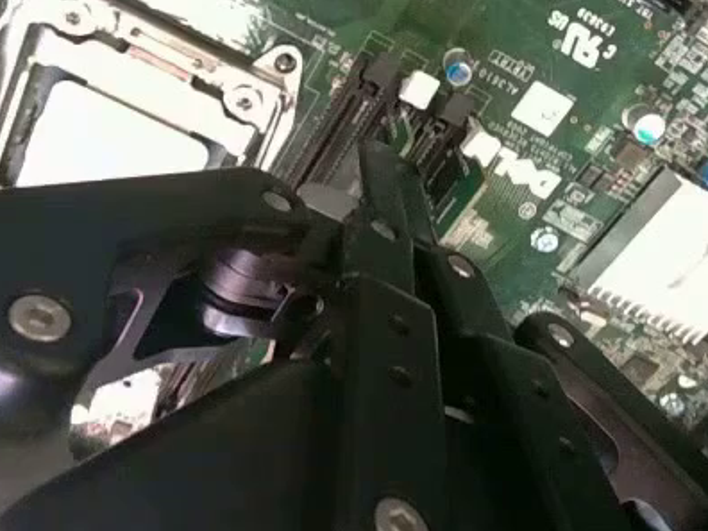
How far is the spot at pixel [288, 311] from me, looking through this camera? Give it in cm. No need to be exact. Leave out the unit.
12
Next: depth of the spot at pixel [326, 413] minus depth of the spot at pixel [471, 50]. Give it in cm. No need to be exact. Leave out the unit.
-10
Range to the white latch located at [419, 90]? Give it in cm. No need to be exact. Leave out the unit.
17
